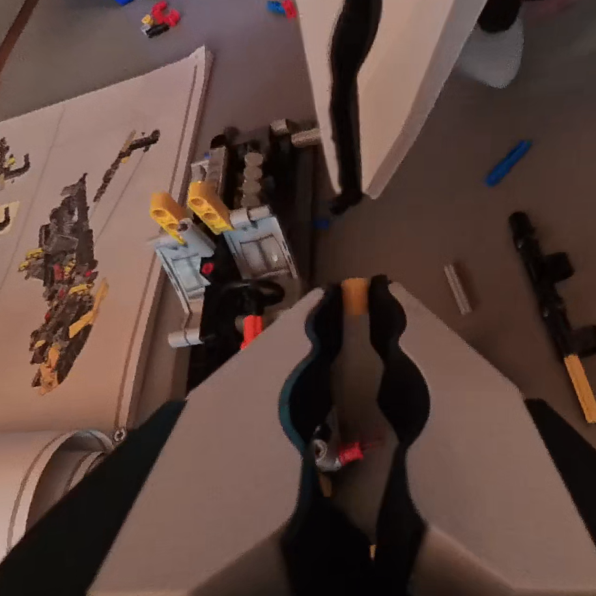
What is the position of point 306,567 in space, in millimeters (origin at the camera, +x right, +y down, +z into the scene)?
(1, 36, 67)

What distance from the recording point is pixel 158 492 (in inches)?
3.08

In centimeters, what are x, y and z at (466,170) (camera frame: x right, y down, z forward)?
(7.6, -5.5, 23.2)

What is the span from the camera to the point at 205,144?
12.70 inches

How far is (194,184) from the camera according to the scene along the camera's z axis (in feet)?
0.654

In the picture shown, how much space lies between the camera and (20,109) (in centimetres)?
44.3

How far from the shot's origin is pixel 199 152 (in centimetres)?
32.2

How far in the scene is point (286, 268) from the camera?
0.723 ft

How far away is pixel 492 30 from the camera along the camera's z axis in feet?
0.497

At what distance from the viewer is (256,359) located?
4.23 inches

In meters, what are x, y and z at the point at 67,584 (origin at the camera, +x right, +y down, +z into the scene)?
(-0.028, 0.036, 0.066)

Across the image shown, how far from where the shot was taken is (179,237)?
216 mm
